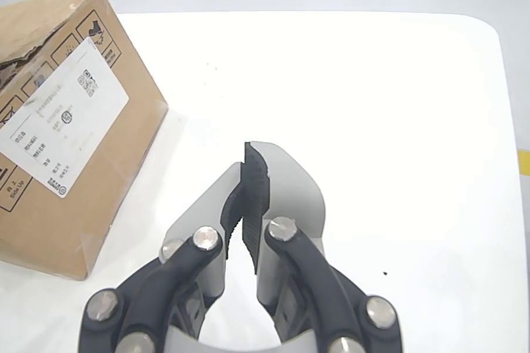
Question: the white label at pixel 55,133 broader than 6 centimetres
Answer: Yes

